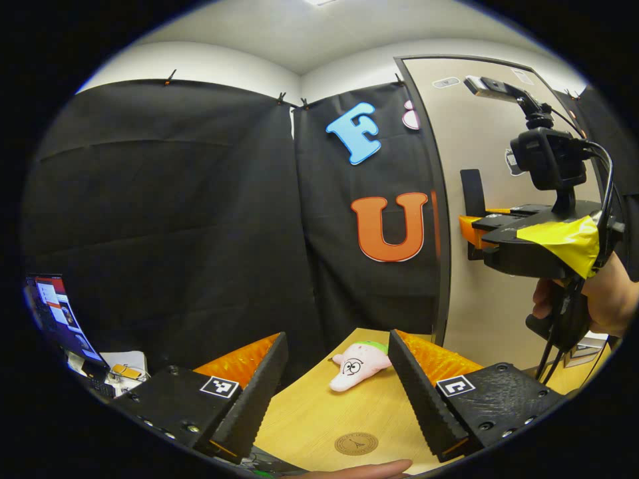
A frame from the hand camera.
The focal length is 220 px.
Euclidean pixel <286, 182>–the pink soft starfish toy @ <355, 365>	80.7 centimetres
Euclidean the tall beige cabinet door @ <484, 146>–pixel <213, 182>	73.5 centimetres
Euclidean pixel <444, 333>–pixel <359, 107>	106.1 centimetres
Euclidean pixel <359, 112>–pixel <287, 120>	34.1 centimetres
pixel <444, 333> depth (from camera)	30.3 centimetres
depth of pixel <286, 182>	84.8 centimetres
